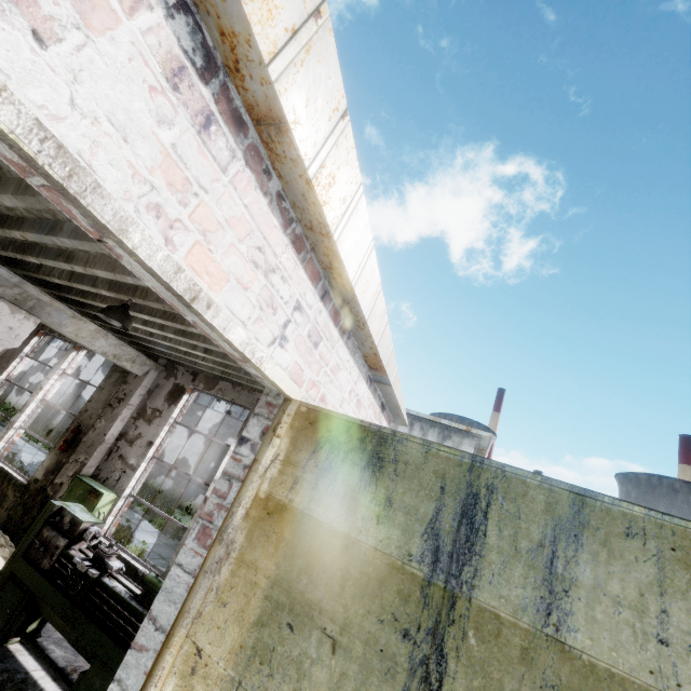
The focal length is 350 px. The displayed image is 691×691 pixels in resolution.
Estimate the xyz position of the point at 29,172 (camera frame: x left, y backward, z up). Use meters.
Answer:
(1.19, -1.30, 0.65)

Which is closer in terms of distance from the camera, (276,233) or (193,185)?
(193,185)

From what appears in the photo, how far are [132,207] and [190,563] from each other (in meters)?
2.43

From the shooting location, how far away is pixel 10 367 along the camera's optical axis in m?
9.75

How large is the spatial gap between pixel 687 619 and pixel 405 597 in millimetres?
1279

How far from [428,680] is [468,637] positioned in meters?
0.29

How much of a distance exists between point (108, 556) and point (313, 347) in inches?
181

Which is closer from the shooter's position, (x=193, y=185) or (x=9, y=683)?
(x=193, y=185)

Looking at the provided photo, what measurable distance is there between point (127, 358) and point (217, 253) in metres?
6.73

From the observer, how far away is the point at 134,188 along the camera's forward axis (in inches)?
57.7

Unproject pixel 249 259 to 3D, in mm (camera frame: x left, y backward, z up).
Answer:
(599, -2166, 538)

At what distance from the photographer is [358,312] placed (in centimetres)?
336

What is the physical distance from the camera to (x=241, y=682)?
201 cm

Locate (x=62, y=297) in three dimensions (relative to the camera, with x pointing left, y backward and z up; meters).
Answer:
(5.45, -6.65, 0.92)

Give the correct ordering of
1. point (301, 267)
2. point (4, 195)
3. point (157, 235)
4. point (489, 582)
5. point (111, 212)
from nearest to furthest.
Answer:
1. point (111, 212)
2. point (157, 235)
3. point (489, 582)
4. point (301, 267)
5. point (4, 195)

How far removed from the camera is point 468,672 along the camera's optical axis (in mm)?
1712

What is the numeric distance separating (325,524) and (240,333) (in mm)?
1387

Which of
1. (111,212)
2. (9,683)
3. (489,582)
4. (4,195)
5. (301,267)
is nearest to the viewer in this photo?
(111,212)

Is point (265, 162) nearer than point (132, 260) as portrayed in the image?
No

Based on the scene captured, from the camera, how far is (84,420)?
793 centimetres

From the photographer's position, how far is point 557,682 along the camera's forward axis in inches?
62.7

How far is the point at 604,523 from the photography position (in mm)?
1823

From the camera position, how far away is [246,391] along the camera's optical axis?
7.12m
